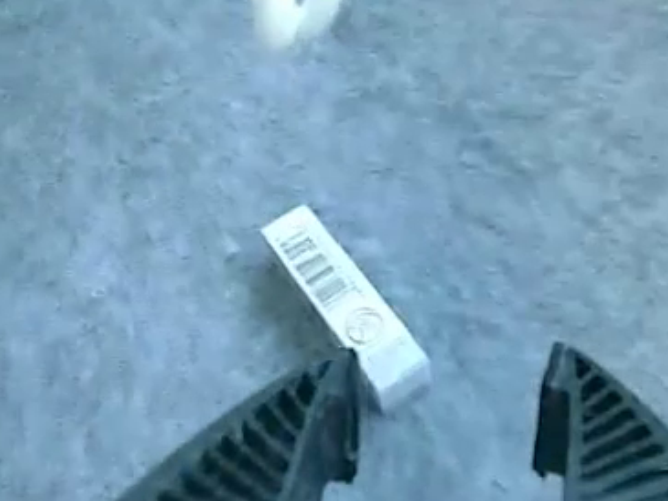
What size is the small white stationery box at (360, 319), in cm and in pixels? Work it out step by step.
Physical size: about 6.2 cm
Endpoints: (287, 213), (413, 395)
Apparent size = sqrt((413 - 287)^2 + (395 - 213)^2) = 221 px
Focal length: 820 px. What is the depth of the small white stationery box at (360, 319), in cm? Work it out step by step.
Distance from the camera = focal length * physical size / apparent size = 820 * 6.2 / 221 = 23.0 cm
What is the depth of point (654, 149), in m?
0.257
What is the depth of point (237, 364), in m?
0.225
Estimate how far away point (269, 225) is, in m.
0.232
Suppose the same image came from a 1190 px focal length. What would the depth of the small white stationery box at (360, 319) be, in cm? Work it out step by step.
Distance from the camera = focal length * physical size / apparent size = 1190 * 6.2 / 221 = 33.4 cm
